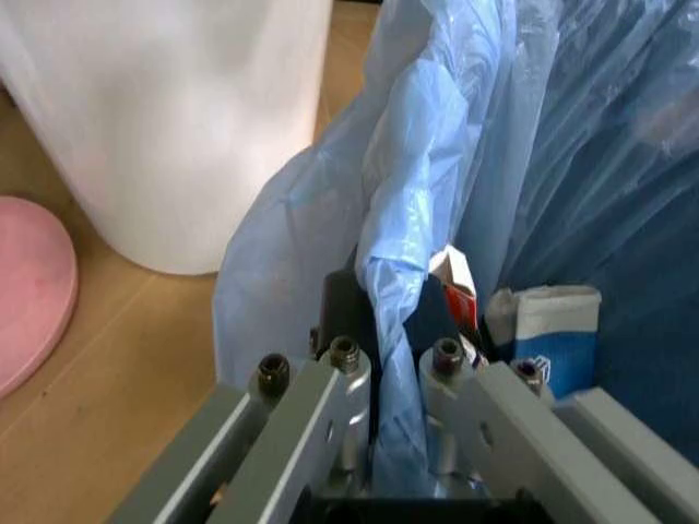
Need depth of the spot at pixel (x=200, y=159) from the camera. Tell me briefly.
The spot at pixel (x=200, y=159) sits about 34.0 cm away.
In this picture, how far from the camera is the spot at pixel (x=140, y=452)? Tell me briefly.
Somewhere near 39.3 cm.
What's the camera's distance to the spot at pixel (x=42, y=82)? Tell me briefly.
Roughly 28.3 cm.
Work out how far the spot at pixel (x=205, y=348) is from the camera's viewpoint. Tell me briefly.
Looks like 44.9 cm.
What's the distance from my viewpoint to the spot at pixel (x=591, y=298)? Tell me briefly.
Looks like 22.2 cm.
